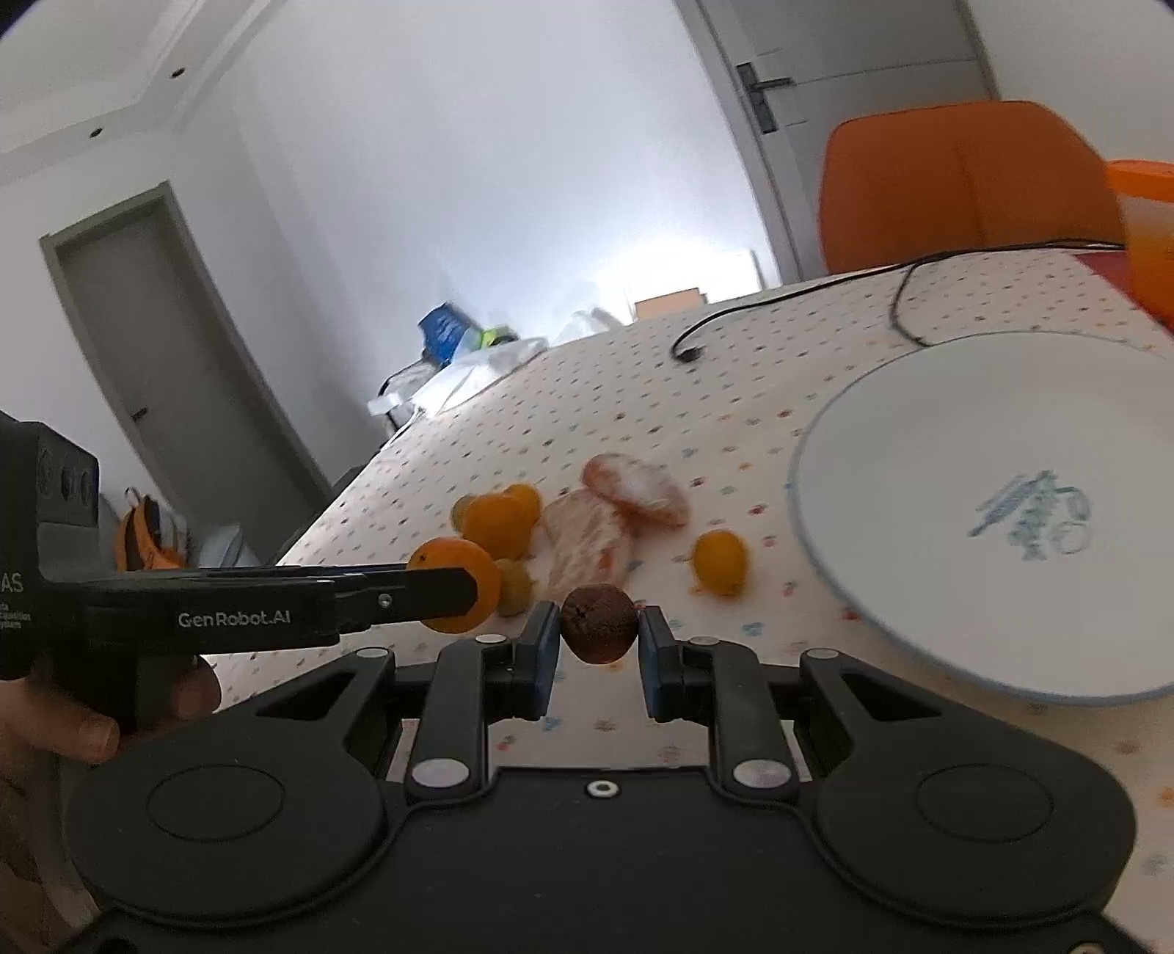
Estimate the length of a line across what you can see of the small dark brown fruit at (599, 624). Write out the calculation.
Actual span ≈ 1.9 cm
Edge pixels: (599, 584), (599, 664)
Apparent span = 664 - 584 = 80 px
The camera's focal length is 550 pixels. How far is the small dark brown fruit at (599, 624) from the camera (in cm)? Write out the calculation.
Distance from the camera = focal length × actual span / apparent span = 550 × 1.9 / 80 = 13.1 cm
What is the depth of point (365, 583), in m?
0.144
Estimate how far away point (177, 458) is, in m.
1.987
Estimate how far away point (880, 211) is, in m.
0.565
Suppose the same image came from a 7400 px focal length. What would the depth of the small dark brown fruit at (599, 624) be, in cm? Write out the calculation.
Distance from the camera = focal length × actual span / apparent span = 7400 × 1.9 / 80 = 175.8 cm
